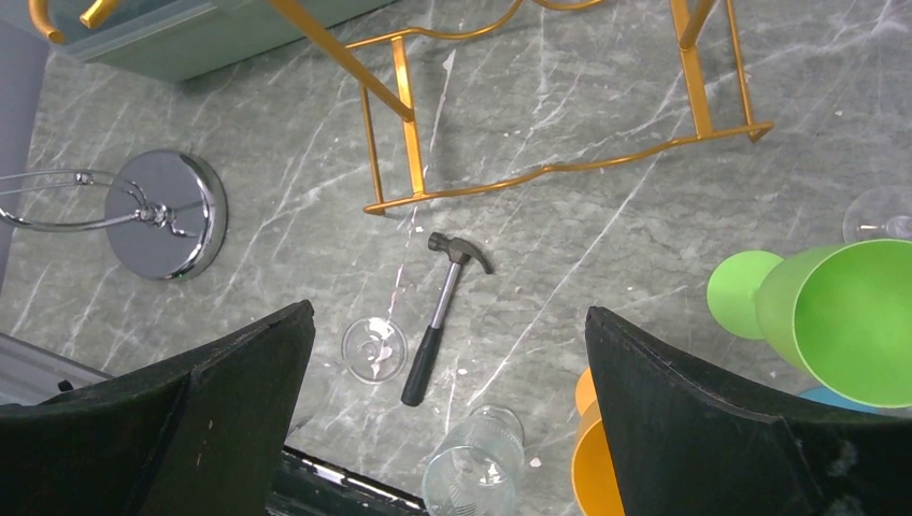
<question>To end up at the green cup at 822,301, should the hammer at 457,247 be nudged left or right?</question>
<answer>right</answer>
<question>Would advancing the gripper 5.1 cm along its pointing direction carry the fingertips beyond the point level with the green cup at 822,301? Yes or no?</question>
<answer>No</answer>
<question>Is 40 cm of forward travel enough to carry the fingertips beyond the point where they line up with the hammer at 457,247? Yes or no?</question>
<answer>Yes</answer>
